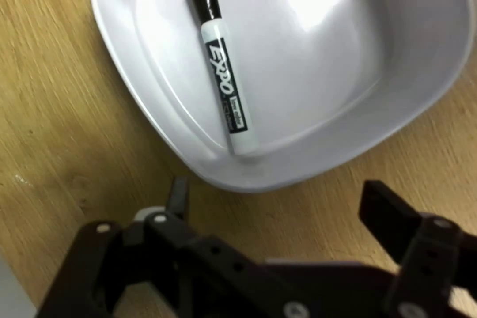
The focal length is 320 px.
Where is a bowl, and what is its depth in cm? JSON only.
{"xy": [320, 75], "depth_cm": 23.2}
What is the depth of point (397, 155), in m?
0.240
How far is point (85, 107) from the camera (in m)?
0.247
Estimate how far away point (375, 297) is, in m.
0.086
